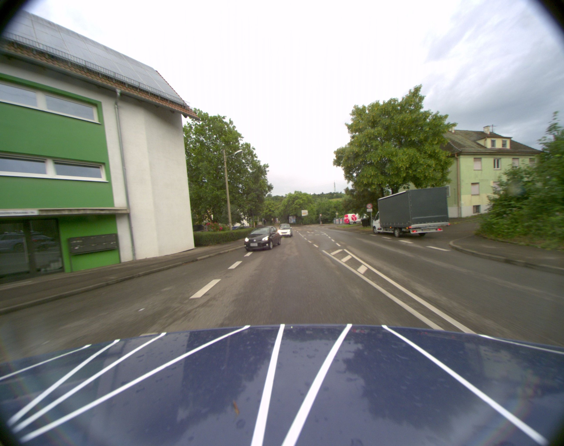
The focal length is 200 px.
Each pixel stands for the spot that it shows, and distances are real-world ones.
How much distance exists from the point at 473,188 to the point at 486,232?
16.5 meters

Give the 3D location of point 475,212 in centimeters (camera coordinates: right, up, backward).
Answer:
(2270, 149, -2333)

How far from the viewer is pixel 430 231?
12907mm

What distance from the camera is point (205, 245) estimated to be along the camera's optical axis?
15665 millimetres

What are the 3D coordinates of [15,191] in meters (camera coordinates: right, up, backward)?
(-10.06, 1.26, -7.43)

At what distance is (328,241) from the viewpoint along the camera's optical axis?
1632 centimetres

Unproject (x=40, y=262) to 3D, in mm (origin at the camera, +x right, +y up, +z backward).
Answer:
(-11688, -1778, -9556)

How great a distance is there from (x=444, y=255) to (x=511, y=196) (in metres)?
5.86

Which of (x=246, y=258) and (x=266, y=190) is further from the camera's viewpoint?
(x=266, y=190)

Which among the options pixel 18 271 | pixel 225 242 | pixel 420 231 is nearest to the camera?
pixel 18 271

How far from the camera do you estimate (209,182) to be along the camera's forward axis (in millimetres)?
26976

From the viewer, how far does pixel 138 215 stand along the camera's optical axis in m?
10.5

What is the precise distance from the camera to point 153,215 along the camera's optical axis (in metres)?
11.0

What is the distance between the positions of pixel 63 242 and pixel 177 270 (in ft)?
16.0

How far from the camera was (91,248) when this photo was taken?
8870 millimetres

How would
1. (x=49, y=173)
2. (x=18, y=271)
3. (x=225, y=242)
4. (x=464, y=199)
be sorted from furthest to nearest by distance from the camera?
1. (x=464, y=199)
2. (x=225, y=242)
3. (x=18, y=271)
4. (x=49, y=173)

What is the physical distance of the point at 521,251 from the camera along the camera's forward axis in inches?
297

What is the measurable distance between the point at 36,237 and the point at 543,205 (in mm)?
21696

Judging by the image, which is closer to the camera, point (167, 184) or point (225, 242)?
point (167, 184)

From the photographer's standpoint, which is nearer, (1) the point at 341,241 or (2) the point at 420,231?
(2) the point at 420,231

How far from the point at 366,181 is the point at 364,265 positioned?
42.8 feet

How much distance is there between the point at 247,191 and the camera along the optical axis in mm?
26925

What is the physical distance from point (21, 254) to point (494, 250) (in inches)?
813
